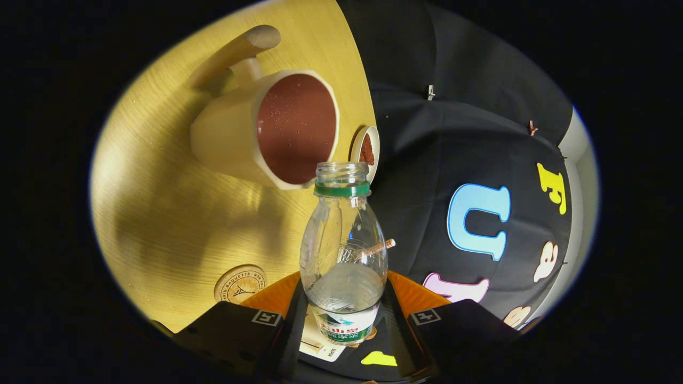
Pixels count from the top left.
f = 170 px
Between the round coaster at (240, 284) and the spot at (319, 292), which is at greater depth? The round coaster at (240, 284).
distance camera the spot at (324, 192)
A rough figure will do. 95 mm.
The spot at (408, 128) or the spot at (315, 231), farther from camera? The spot at (408, 128).
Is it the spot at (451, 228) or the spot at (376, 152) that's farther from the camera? The spot at (376, 152).
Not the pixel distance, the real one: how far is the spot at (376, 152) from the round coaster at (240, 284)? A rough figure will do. 605 mm.
